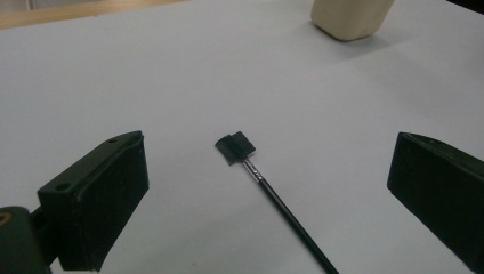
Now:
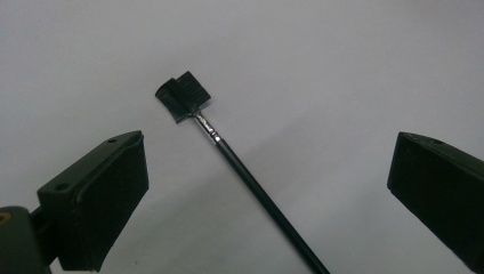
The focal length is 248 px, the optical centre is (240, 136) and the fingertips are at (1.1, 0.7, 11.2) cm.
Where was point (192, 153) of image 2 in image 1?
[240, 187]
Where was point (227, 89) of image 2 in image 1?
[268, 145]
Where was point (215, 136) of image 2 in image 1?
[258, 176]
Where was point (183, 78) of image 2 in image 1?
[236, 135]
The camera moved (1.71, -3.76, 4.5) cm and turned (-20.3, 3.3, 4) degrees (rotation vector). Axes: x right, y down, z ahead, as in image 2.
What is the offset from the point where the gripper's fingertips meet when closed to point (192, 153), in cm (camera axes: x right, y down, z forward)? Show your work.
Match in image 1: (240, 187)
Lens distortion: small
With the camera's turn undone = (240, 187) rotated by (20.3, -3.3, -4) degrees = (226, 99)
Disparity in y = 99 - 153 = -54 px
Pixels from centre = 99 - 136 = -37 px
Depth = (focal length * move down - pixels from centre * move ahead) / disparity = (248 * (-3.76) - (-37) * 4.5) / (-54) = (-932.48 - (-166.5)) / (-54) = -765.98 / (-54) = 14.2 cm
Right of the camera = (x - centre x) * depth / focal length = (192 - 240) * 14.2 / 248 = -2.7 cm
Down from the camera = (y - centre y) * depth / focal length = (153 - 136) * 14.2 / 248 = 1.0 cm
Offset = (right, down, depth) - fingertips = (-2.7, 1.0, 14.2) - (1.1, 0.7, 11.2) = (-3.8, 0.3, 3.0) cm
Between the fingers? no
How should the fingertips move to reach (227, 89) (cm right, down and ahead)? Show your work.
Match in image 1: (268, 145)
Lens distortion: small
With the camera's turn undone = (268, 145) rotated by (20.3, -3.3, -4) degrees = (252, 53)
Disparity in y = 53 - 89 = -36 px
Pixels from centre = 53 - 136 = -83 px
Depth = (focal length * move down - pixels from centre * move ahead) / disparity = (248 * (-3.76) - (-83) * 4.5) / (-36) = (-932.48 - (-373.5)) / (-36) = -558.98 / (-36) = 15.5 cm
Right of the camera = (x - centre x) * depth / focal length = (227 - 240) * 15.5 / 248 = -0.8 cm
Down from the camera = (y - centre y) * depth / focal length = (89 - 136) * 15.5 / 248 = -2.9 cm
Offset = (right, down, depth) - fingertips = (-0.8, -2.9, 15.5) - (1.1, 0.7, 11.2) = (-1.9, -3.6, 4.3) cm
Between the fingers? no
